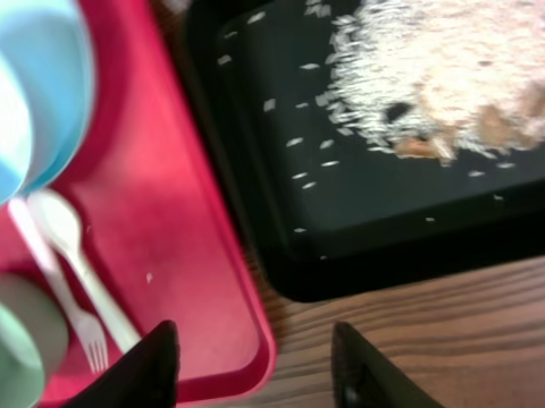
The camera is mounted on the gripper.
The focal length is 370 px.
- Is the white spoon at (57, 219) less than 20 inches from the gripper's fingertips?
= Yes.
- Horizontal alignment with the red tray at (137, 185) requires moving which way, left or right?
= left
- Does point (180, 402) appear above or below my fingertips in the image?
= Below.
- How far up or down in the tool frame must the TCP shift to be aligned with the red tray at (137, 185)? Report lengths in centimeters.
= 2.7 down
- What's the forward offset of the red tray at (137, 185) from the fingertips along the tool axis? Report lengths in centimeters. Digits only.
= 17.5
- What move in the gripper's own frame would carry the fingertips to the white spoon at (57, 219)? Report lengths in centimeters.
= 15.0 left, then 5.5 down, then 17.4 forward
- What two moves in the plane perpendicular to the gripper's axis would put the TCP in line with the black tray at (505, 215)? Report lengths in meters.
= 0.153 right, then 0.028 down
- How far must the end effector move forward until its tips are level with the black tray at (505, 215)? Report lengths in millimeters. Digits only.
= 129
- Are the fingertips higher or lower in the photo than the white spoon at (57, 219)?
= Lower.
